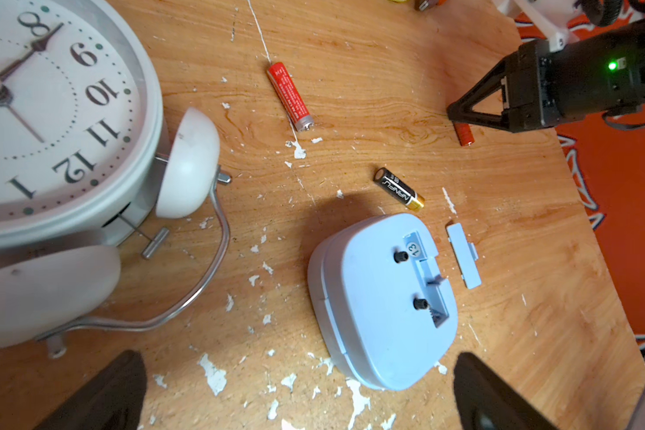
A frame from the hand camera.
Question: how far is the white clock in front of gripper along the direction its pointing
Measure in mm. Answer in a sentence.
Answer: The remaining forward travel before the fingers are even with the white clock is 39 millimeters.

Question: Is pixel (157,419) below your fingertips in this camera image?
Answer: Yes.

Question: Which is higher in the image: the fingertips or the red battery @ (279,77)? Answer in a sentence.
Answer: The red battery @ (279,77) is higher in the image.

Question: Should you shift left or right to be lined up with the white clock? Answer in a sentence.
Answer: The lateral correction needed for the white clock is to the left.

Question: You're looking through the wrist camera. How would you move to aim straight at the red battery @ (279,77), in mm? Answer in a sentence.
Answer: To face the red battery @ (279,77) head-on, the hand should translate 19 millimeters to the left and 66 millimeters up.

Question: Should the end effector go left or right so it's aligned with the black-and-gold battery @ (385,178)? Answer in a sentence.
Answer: To grasp the black-and-gold battery @ (385,178), the jaws have to slide right.

